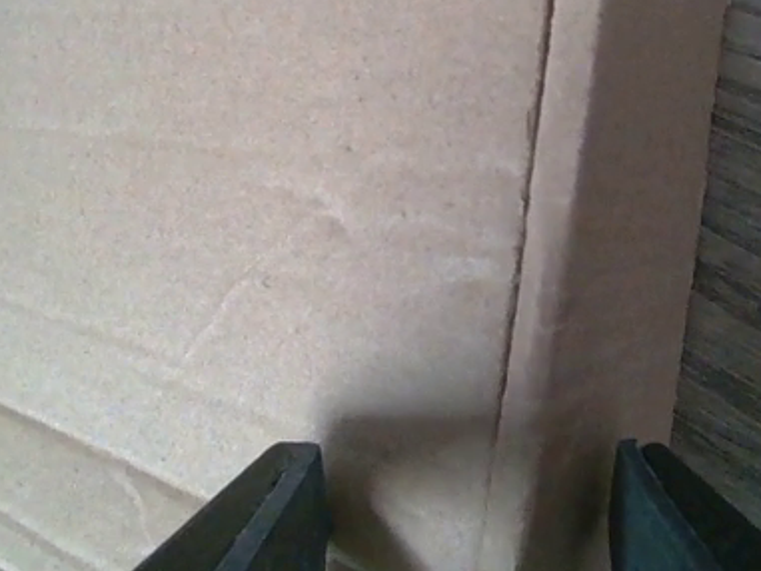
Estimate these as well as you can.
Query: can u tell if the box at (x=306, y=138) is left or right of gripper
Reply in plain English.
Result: To center on the box at (x=306, y=138), the arm must translate left.
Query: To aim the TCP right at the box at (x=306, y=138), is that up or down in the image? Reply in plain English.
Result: To line up on the box at (x=306, y=138), the camera view shows the gripper should go up.
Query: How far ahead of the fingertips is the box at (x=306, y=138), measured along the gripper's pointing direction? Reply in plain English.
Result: The box at (x=306, y=138) lies ahead of the gripper tips, along the gripper axis, by 1.6cm.
